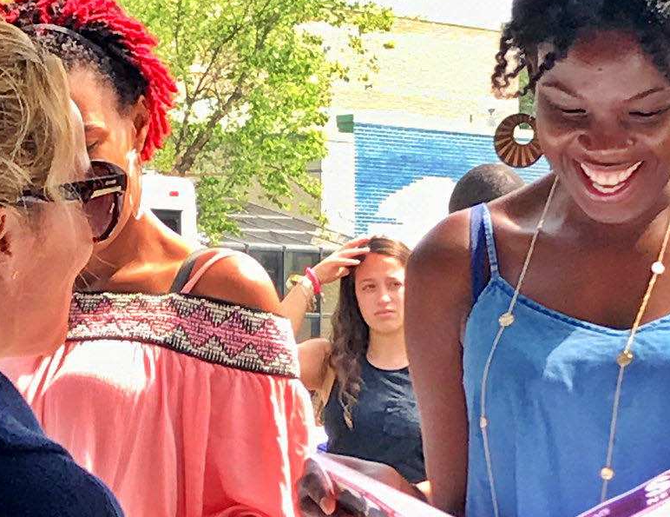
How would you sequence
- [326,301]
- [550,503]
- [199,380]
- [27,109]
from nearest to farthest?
[27,109] → [550,503] → [199,380] → [326,301]

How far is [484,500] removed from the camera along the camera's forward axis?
5.88 feet

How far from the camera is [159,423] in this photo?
2188 millimetres

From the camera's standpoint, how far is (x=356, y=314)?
5301mm

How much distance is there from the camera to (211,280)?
90.2 inches

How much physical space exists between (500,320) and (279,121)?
20.8 meters

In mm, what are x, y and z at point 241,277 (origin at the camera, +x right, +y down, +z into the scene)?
(-150, 31, 2300)

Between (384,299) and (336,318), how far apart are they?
23 cm

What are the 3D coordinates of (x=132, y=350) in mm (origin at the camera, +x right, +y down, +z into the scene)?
(-316, 143, 2218)

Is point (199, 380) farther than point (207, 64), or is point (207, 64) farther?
point (207, 64)

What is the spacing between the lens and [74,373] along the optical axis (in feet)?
7.18

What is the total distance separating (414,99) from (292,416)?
40207mm

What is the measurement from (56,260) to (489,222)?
26.3 inches

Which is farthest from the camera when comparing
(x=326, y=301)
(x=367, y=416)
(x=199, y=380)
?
(x=326, y=301)

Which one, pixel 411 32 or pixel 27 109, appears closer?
pixel 27 109

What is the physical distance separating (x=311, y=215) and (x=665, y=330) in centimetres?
2430

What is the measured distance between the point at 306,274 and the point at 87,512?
4.54 m

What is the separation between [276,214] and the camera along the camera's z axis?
108 ft

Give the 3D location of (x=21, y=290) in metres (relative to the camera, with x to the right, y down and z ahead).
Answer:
(-0.30, 0.03, 1.37)

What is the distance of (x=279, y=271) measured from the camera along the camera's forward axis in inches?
967

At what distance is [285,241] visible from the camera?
29325mm

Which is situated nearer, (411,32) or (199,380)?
(199,380)

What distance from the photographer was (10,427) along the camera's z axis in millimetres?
1198
